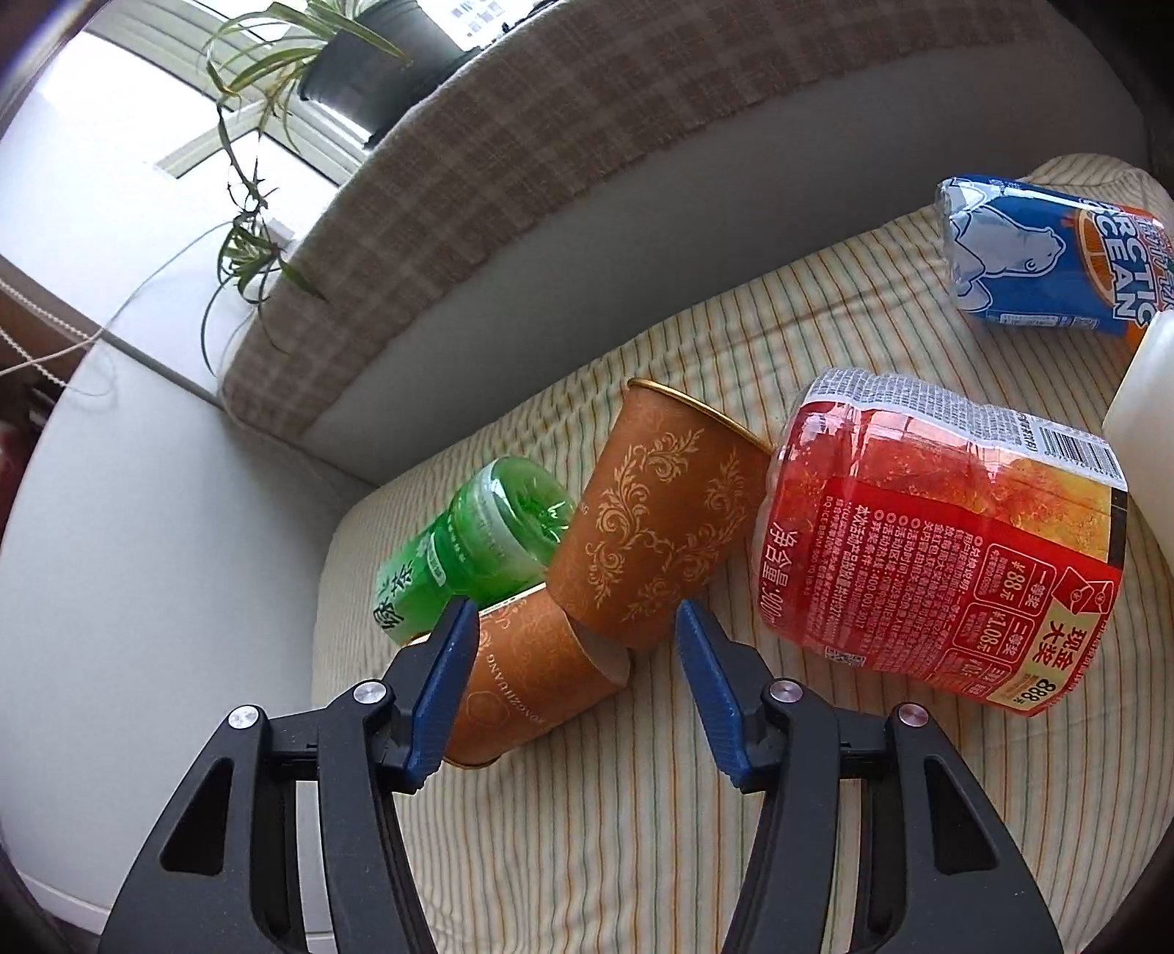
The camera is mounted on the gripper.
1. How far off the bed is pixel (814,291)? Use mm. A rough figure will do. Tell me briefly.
Relative to the bed, the height of pixel (814,291) is 0 millimeters.
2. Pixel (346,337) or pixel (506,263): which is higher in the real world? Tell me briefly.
Of pixel (346,337) and pixel (506,263), pixel (346,337) is higher.
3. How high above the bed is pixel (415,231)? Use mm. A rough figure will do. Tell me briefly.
Measured up from the bed, pixel (415,231) is at 120 millimeters.
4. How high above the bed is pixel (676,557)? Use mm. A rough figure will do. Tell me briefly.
Relative to the bed, the height of pixel (676,557) is 45 millimeters.
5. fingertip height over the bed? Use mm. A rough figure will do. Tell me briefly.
To bring its tips level with the bed, the hand must descend 68 millimeters.
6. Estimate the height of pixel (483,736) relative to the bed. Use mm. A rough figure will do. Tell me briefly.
Relative to the bed, the height of pixel (483,736) is 45 millimeters.
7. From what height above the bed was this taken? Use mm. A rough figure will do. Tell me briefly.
The lens's height over the bed is 175 millimeters.
